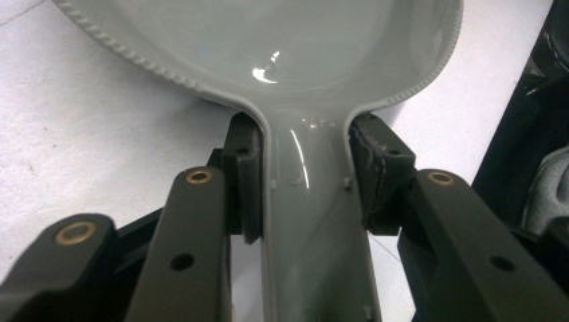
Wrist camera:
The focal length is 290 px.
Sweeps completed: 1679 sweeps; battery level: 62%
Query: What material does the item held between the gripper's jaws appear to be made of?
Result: Smooth, glossy plastic
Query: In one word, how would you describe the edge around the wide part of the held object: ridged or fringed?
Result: Ridged
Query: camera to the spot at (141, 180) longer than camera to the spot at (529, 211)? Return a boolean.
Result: False
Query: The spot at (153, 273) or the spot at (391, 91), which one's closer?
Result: The spot at (153, 273)
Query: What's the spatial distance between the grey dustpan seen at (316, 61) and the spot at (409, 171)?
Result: Roughly 73 mm
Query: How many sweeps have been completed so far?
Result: So far, 1679 sweeps have been completed.
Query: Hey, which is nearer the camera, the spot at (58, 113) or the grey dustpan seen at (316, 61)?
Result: The spot at (58, 113)
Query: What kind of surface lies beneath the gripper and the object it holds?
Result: It is a pale, whitish flat surface with a few thin lines and small dark specks.
